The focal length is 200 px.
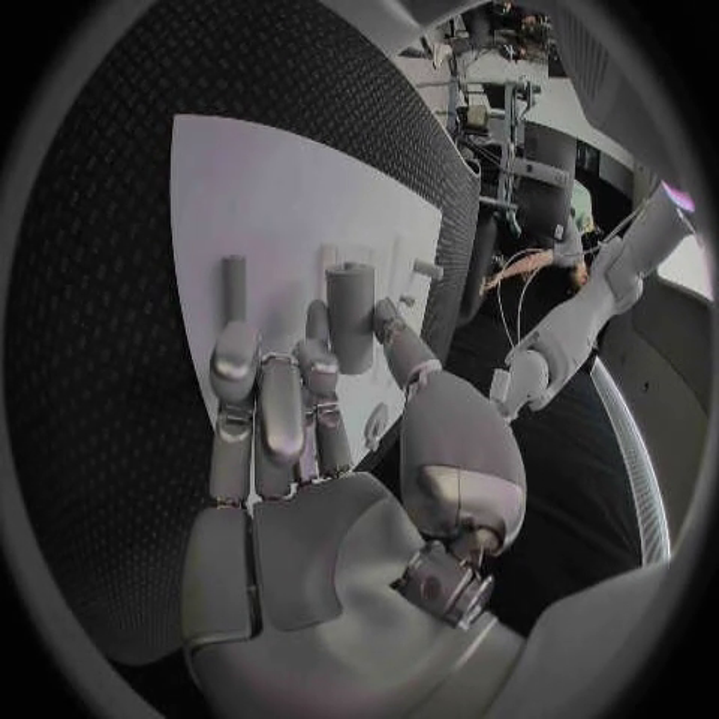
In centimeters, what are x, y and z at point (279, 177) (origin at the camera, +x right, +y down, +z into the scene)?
(-5.0, -9.8, 11.0)

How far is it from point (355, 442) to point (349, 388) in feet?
0.360

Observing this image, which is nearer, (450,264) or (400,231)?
(400,231)

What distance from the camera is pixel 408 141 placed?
189 mm

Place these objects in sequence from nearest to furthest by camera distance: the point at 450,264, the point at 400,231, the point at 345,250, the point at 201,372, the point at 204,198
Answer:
the point at 204,198 → the point at 201,372 → the point at 345,250 → the point at 400,231 → the point at 450,264

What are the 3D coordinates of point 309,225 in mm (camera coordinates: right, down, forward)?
(-34, -83, 141)

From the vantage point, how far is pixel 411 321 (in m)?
0.341

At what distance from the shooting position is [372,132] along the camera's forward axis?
5.87 inches

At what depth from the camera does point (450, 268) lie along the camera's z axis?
457 mm

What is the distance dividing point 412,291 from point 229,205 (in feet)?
0.902

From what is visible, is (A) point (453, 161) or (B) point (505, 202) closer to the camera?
(A) point (453, 161)

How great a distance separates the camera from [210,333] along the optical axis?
0.111 m

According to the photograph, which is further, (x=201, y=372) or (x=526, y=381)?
(x=526, y=381)

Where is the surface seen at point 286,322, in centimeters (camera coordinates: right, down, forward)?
(-5.4, -2.3, 15.6)

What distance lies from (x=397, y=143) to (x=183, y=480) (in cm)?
34.5

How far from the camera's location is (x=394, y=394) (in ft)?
1.323

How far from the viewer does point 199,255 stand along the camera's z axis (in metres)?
0.091

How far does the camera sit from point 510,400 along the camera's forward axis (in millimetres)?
307

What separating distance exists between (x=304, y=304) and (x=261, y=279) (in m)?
0.044

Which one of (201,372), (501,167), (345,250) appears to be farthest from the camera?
(501,167)

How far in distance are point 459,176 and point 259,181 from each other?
0.439 meters

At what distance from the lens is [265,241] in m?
0.121

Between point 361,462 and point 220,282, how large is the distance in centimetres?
36.2
